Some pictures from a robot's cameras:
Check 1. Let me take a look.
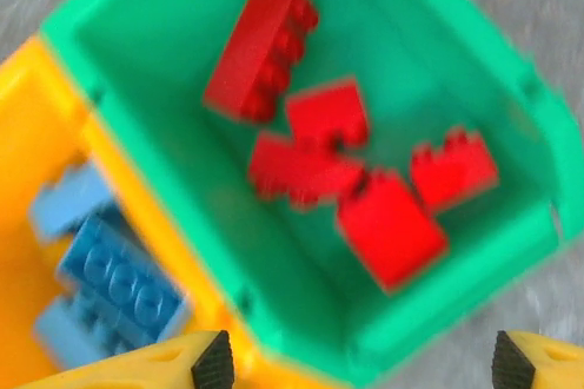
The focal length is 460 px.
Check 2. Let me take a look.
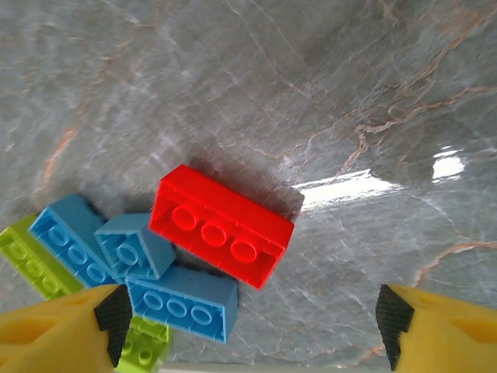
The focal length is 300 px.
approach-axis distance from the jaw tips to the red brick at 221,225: 1.9 inches
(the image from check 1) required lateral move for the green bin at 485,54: right
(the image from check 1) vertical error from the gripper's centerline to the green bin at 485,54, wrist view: up 1.8 inches
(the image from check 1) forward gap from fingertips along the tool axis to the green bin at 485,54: 2.9 inches
